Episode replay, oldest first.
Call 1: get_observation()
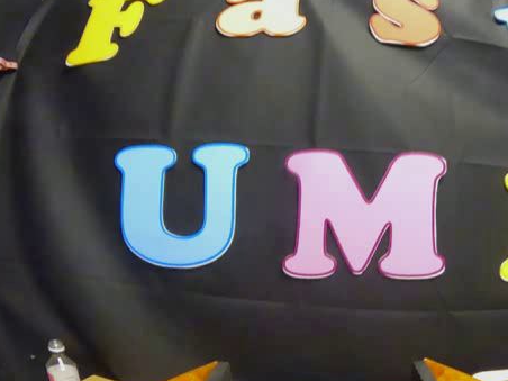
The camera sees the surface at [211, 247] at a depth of 790mm.
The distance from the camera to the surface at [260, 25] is 876mm.
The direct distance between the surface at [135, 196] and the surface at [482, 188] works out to 803mm.
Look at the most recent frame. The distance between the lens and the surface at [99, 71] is 926mm.
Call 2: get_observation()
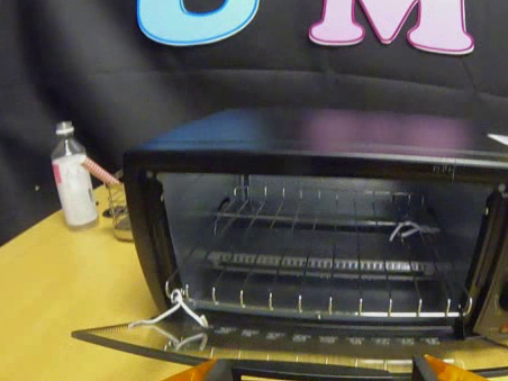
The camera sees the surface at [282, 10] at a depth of 682mm.
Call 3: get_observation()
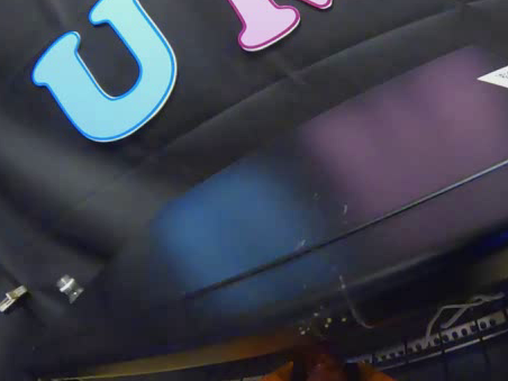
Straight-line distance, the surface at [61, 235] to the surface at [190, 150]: 428mm.
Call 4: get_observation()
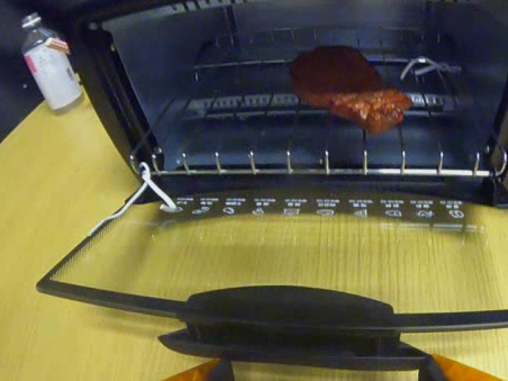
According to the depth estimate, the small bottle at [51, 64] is 451mm from the camera.
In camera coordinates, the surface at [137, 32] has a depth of 221mm.
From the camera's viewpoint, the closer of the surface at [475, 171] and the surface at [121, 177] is the surface at [475, 171].
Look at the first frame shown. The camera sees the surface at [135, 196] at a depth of 841mm.
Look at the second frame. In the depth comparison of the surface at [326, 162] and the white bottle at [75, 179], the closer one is the surface at [326, 162].
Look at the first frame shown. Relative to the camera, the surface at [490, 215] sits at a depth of 702mm.
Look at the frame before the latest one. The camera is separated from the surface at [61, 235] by 806mm.
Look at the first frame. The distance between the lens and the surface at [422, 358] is 663mm.
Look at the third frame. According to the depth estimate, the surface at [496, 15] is 448mm from the camera.
